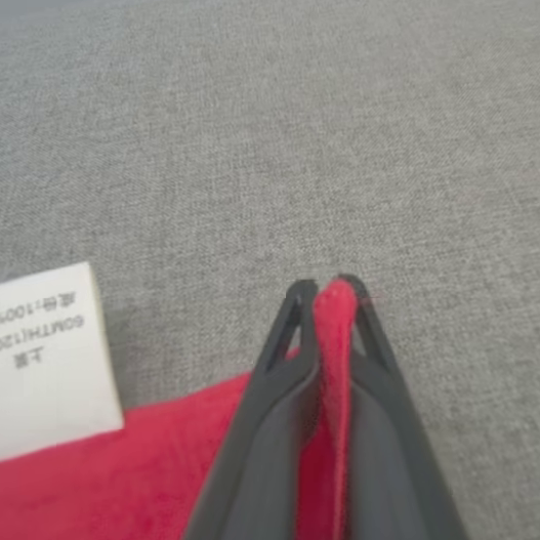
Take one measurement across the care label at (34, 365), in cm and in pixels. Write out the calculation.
Physical size ≈ 3.1 cm
Endpoints: (17, 278), (51, 446)
Apparent size = √((51 − 17)² + (446 − 278)²) = 171 px
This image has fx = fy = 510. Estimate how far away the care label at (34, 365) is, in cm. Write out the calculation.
Distance = focal length × physical size / apparent size = 510 × 3.1 / 171 = 9.2 cm
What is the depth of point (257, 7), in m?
0.198
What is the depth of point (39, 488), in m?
0.088
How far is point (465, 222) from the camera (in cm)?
12.3
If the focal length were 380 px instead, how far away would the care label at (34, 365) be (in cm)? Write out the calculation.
Distance = focal length × physical size / apparent size = 380 × 3.1 / 171 = 6.9 cm
